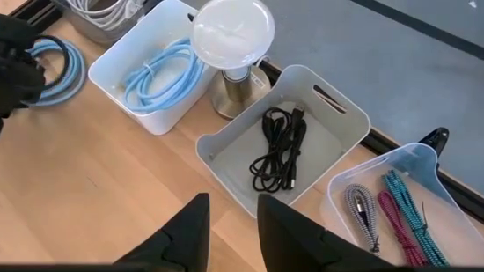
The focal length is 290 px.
Teleop check — nudging the hand 13 centimetres forward, would it still be short of the white lamp near (232, 35)? (yes/no)
=> Yes.
